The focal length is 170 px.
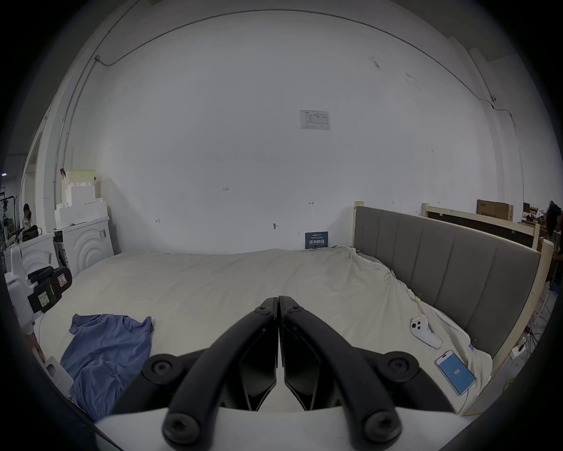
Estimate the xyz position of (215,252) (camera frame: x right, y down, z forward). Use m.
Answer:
(-0.512, 0.202, 1.217)

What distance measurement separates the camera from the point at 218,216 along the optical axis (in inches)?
46.17

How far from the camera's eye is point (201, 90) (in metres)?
0.972

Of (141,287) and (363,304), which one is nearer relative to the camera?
(363,304)

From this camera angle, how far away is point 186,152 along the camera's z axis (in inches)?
42.20

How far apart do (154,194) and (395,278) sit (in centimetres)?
171.3

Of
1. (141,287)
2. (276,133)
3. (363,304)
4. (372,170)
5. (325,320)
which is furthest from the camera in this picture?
(372,170)

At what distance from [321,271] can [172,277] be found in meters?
0.790

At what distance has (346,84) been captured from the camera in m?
1.017

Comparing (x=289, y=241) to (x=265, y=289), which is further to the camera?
(x=289, y=241)

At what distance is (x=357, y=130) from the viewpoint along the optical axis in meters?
1.102

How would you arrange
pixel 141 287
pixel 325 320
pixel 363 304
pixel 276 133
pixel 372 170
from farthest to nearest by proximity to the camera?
pixel 372 170 → pixel 276 133 → pixel 141 287 → pixel 363 304 → pixel 325 320

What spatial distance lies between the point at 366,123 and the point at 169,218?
1.790 metres

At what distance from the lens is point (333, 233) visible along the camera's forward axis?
1.240 meters

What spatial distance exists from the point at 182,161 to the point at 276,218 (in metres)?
0.868

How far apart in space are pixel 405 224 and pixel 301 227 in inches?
29.15

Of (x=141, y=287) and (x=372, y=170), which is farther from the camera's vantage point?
(x=372, y=170)

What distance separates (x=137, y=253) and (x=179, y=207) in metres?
0.583

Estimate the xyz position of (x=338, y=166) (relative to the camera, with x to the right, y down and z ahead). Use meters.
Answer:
(0.424, -0.441, 1.152)

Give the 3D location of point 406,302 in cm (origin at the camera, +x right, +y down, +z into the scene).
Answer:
(45.2, 27.7, 45.3)

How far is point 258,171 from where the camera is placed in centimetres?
113.3

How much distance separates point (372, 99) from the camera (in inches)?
41.16

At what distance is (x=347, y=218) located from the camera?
122.3 centimetres
